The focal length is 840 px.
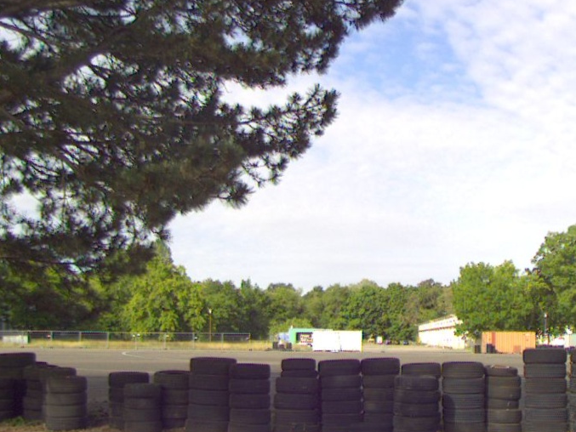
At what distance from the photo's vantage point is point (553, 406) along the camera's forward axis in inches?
484

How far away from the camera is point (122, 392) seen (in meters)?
12.8

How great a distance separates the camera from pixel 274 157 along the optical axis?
44.5 ft

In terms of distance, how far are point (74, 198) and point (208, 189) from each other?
5.67 ft

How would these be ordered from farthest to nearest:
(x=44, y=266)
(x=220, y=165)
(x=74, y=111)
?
(x=44, y=266) → (x=74, y=111) → (x=220, y=165)

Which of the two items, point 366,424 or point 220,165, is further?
point 366,424

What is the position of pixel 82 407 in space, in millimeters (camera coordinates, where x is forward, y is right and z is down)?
(14015, -3445, 3100)

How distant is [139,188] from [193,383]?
200 inches

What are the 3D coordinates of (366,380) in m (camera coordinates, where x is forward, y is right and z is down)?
(12.64, 1.21, 2.43)

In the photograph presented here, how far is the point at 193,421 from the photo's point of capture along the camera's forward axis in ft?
42.0

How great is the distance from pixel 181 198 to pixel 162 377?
5.01 m

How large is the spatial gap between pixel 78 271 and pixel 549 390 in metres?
8.65

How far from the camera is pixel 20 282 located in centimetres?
1579

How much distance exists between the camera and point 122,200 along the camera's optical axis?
9.10 metres

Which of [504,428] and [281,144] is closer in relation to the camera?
[504,428]

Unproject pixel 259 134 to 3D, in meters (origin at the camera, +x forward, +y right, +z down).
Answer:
(13.37, -0.42, -1.18)

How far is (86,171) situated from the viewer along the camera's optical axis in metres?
9.77

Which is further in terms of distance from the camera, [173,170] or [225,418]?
[225,418]

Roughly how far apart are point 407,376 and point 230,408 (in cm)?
280

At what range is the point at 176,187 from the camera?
898cm

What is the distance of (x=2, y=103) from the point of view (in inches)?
406

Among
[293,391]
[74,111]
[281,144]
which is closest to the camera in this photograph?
[74,111]

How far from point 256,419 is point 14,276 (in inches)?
245
